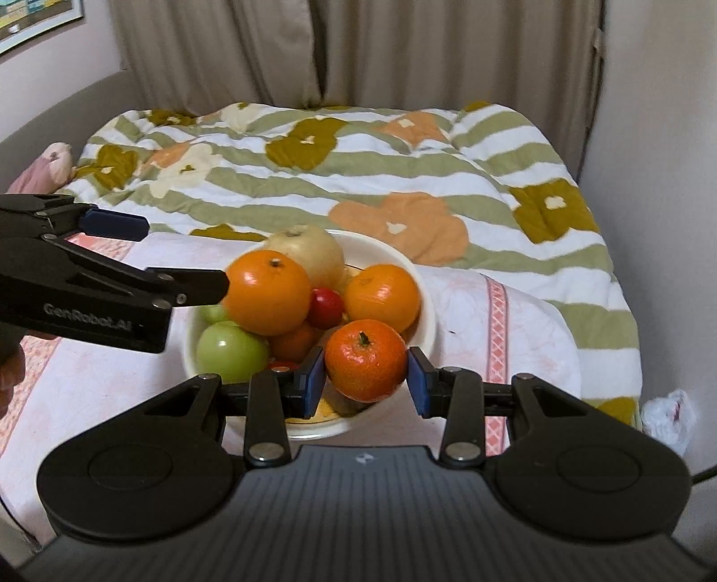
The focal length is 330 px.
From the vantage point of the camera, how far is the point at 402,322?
0.239 meters

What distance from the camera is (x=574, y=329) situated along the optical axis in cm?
42.2

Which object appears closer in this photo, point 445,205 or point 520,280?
point 520,280

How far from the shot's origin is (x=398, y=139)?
0.870 metres

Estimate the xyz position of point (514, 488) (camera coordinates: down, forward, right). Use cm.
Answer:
(3.6, 4.3, 2.5)

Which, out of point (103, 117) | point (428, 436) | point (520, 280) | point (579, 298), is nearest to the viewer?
point (428, 436)

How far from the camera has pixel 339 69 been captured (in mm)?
1075

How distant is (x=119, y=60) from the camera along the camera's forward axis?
1.143 m

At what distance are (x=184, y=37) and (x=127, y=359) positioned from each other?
155.4 cm

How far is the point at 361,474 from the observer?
0.170 ft

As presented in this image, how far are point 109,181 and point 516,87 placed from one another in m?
1.530

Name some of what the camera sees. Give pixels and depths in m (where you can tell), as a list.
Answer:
- yellow apple [309, 251]: 0.256 m
- cream bowl [426, 314]: 0.244 m
- crumpled white bag [670, 414]
- small mandarin [365, 361]: 0.127 m
- striped floral quilt [359, 179]: 0.768 m

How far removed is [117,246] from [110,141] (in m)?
1.064

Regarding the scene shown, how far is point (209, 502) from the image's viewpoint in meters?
0.040

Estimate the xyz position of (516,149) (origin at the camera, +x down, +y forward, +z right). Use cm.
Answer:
(-34.3, 80.3, 42.1)

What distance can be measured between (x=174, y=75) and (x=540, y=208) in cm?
166.0

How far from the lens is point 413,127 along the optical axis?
96.9 cm

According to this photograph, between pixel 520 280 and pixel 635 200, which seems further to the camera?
pixel 635 200
